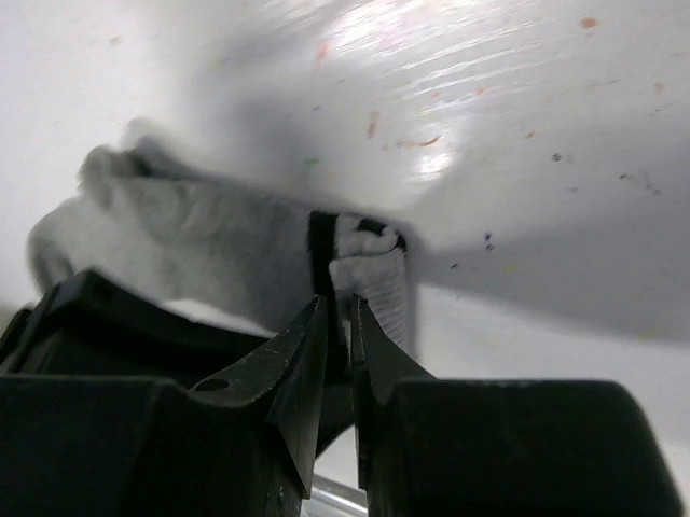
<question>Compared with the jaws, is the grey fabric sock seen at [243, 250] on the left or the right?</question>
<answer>left</answer>
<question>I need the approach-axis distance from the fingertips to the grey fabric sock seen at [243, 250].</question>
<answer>about 0.043 m</answer>
